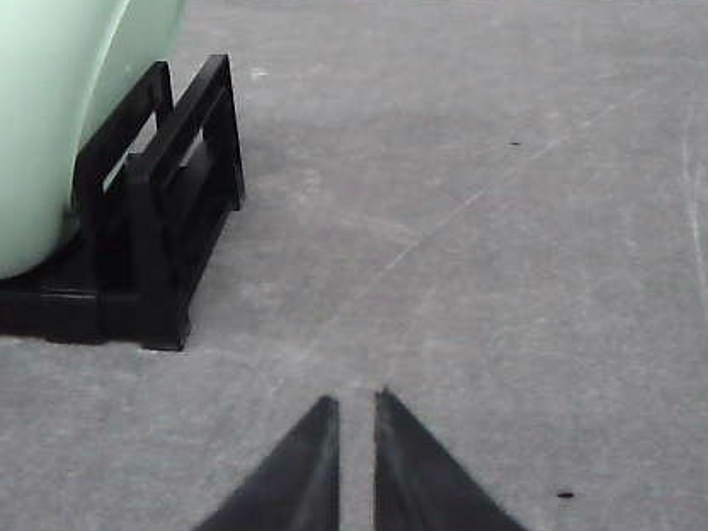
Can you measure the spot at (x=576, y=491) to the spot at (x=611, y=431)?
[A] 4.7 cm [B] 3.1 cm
B

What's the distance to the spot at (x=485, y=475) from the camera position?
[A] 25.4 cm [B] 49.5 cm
A

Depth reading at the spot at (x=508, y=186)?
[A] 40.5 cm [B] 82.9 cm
A

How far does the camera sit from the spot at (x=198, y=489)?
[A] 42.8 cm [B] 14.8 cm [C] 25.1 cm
C

